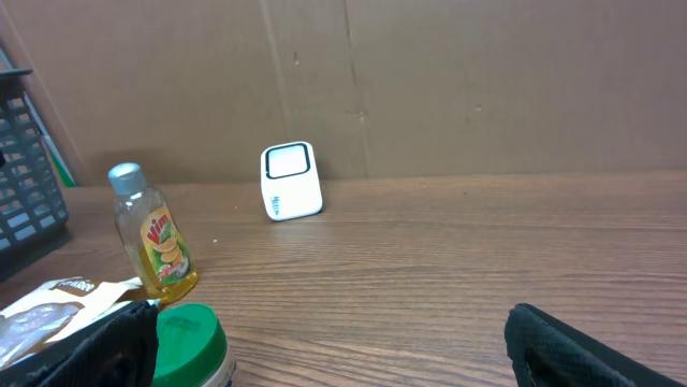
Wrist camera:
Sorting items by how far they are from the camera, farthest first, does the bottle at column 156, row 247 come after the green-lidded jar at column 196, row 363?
no
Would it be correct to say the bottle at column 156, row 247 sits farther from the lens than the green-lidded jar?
yes
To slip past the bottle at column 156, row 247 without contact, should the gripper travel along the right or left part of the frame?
right
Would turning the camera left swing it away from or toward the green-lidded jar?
toward
